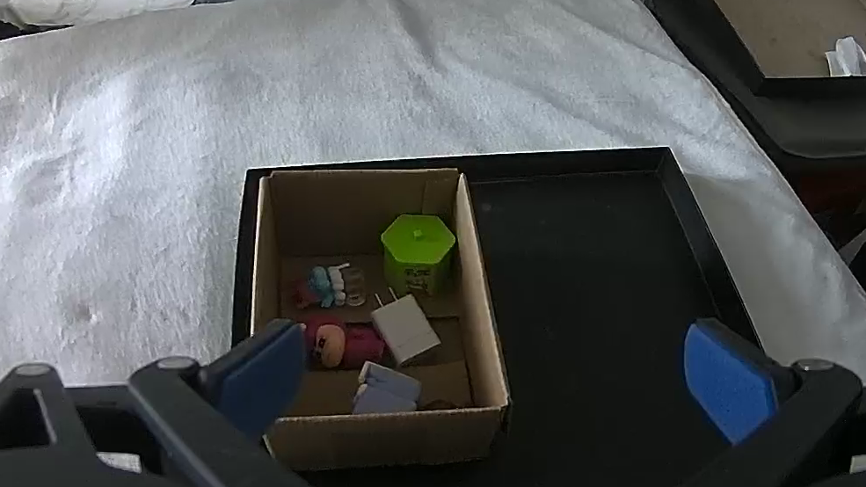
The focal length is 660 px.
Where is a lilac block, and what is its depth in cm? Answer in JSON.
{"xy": [387, 391], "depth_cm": 39.0}
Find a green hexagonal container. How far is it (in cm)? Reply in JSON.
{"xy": [419, 252], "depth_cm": 46.6}
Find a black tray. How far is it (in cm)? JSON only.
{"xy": [593, 281], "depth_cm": 53.3}
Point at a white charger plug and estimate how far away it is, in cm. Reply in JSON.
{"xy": [404, 331], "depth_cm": 45.0}
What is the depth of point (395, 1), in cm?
84.5
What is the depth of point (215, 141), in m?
0.621
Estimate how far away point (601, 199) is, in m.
0.604
